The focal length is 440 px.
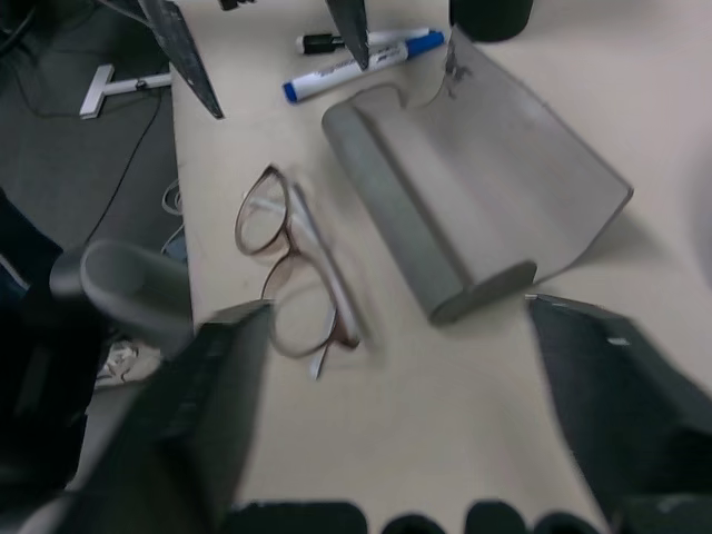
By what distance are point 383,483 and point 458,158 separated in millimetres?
172

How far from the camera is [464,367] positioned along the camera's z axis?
189mm

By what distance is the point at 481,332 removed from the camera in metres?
0.20

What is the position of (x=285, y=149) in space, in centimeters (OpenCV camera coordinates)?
(-4.0, -7.2, 26.8)

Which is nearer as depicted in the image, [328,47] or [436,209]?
[436,209]

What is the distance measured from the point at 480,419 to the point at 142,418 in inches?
5.73

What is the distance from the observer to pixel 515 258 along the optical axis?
0.21 meters

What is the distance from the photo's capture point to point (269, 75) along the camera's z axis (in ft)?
1.02

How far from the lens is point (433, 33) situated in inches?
11.46

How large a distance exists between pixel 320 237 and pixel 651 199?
0.537 ft

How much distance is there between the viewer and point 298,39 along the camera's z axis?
12.36 inches

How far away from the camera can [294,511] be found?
5.5 centimetres

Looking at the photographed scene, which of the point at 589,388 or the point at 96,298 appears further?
the point at 96,298

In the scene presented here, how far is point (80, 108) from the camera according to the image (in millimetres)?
1344

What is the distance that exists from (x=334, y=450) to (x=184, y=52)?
6.72 inches

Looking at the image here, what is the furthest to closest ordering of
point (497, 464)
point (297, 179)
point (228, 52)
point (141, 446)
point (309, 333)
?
point (228, 52)
point (297, 179)
point (309, 333)
point (497, 464)
point (141, 446)

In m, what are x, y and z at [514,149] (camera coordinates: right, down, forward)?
(0.084, -0.061, 0.225)

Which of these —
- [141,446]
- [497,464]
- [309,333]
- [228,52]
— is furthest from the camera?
[228,52]

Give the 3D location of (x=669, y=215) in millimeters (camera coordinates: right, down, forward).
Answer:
(151, -25, 207)

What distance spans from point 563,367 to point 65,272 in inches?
16.02

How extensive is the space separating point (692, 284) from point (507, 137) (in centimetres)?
10.7

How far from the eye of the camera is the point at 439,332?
7.79 inches
